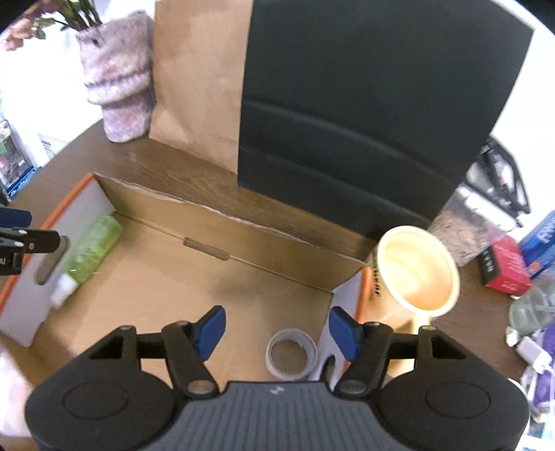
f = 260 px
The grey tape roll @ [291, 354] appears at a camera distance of 23.5 centimeters.
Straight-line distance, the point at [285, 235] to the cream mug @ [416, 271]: 15.2 centimeters.
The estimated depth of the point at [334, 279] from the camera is 25.3 centimeters.
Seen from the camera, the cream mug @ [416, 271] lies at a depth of 25.6 centimeters.
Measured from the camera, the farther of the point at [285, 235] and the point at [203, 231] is the point at [203, 231].
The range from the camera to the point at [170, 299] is 25.2 centimeters.
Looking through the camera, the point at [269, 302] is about 26.3 centimeters away.
